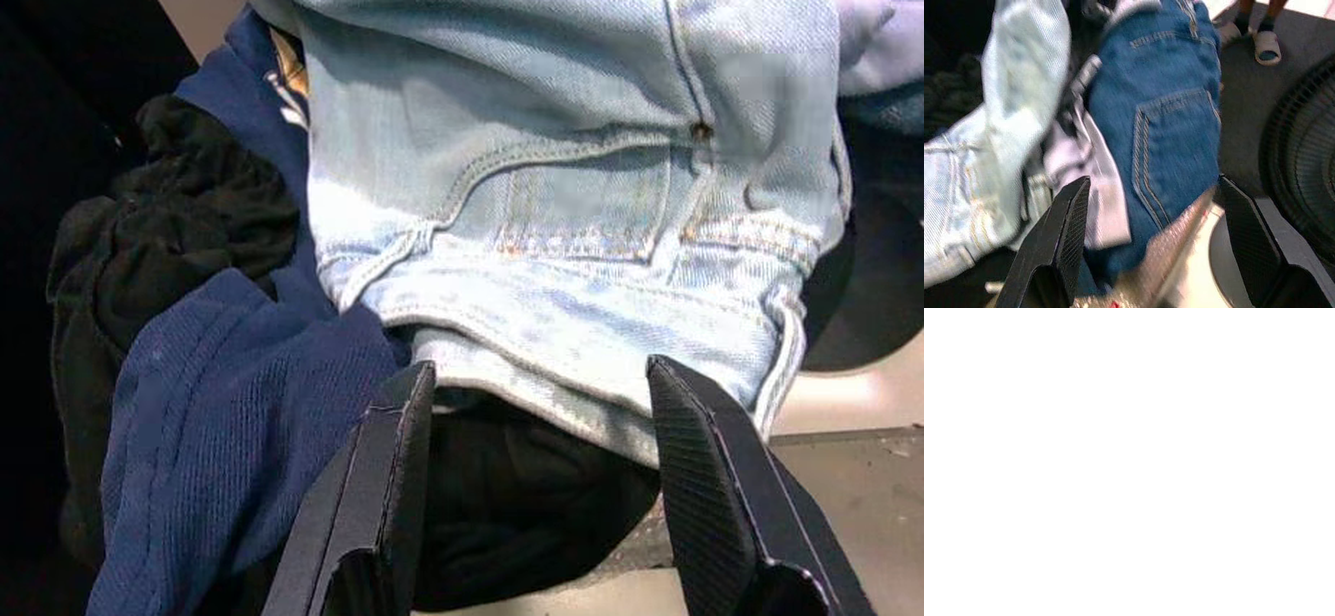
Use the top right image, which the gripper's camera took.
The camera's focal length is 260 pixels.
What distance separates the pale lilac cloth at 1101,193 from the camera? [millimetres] ~128 mm
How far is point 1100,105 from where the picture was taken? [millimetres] ~167 mm
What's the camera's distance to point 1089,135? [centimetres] ~16.1 cm
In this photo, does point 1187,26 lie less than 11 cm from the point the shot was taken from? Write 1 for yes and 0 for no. 0
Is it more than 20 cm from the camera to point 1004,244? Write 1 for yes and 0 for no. 0
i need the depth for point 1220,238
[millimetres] ~700 mm
